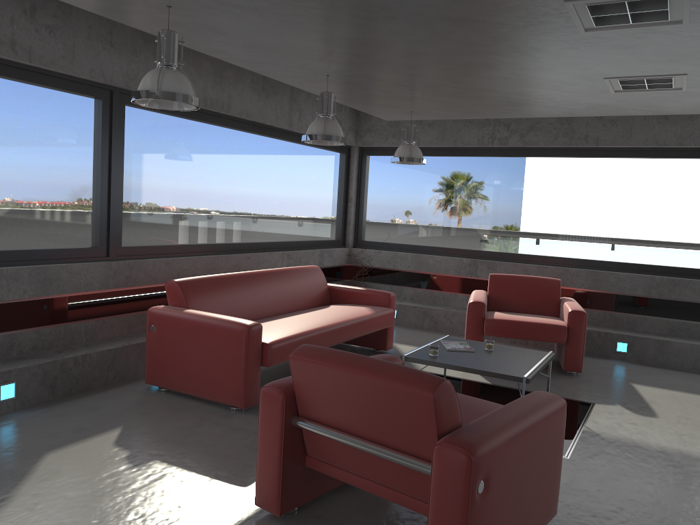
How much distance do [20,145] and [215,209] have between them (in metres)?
2.25

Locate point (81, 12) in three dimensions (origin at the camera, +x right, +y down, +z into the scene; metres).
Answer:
(-2.11, -1.96, 4.76)

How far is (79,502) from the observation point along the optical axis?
9.92 feet

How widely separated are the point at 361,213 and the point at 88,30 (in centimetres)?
488

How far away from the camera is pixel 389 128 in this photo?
8581 mm

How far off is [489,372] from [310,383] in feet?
6.57

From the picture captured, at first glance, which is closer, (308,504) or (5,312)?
(308,504)

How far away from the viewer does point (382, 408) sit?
2.56 metres

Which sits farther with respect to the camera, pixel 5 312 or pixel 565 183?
pixel 565 183

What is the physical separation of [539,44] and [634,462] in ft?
9.06

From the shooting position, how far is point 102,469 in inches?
134

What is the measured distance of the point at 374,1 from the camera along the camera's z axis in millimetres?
3228

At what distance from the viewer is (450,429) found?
2.47 metres

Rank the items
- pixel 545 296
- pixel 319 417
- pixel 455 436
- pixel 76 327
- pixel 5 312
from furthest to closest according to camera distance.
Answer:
pixel 545 296 > pixel 76 327 > pixel 5 312 > pixel 319 417 > pixel 455 436

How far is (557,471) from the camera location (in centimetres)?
298

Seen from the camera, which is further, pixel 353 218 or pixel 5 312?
pixel 353 218

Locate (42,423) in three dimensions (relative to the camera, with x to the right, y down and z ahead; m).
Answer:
(-2.05, 1.07, 4.03)

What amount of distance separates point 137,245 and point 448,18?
3.58 meters

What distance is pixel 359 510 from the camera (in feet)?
10.2

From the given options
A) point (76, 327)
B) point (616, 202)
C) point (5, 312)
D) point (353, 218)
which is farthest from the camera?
point (353, 218)

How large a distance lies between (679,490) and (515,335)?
2.62 metres

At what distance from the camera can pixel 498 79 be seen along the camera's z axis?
192 inches

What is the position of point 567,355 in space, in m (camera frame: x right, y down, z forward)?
(2.18, 0.94, 6.08)
